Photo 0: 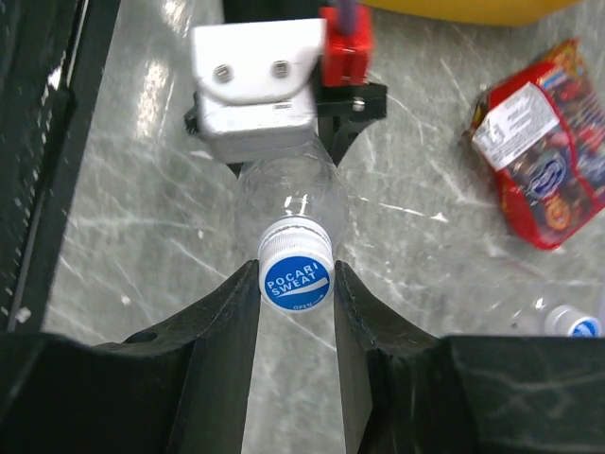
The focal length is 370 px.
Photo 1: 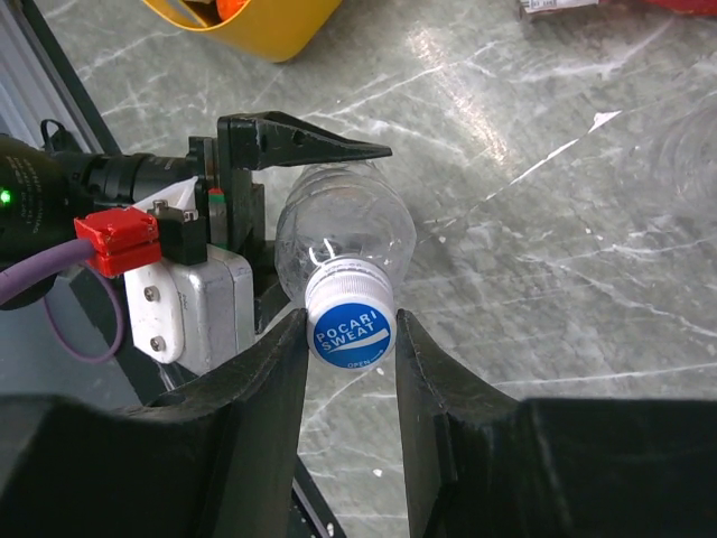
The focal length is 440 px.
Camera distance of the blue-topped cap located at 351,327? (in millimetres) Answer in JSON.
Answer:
{"estimate_mm": 138}
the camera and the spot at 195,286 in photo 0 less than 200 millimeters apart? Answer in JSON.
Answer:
{"estimate": false}
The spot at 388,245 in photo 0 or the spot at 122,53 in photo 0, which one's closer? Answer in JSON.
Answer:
{"estimate": "spot at 122,53 in photo 0"}
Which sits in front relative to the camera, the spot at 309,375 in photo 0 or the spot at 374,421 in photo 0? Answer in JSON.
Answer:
{"estimate": "spot at 374,421 in photo 0"}
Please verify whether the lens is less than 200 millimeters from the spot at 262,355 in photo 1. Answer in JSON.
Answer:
{"estimate": true}
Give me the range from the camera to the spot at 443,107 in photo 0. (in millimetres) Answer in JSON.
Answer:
{"estimate_mm": 465}
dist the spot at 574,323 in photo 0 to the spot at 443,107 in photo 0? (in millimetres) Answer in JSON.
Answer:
{"estimate_mm": 294}
